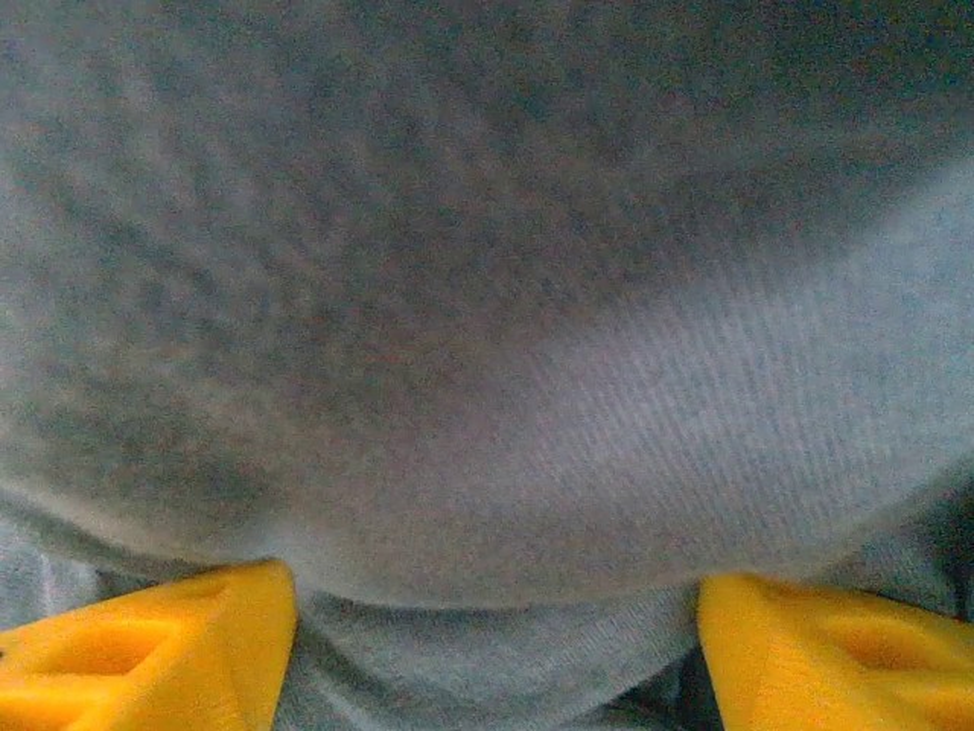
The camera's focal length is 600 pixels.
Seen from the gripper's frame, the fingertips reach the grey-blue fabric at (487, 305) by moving 0 in left, 2 in up and 1 in back.
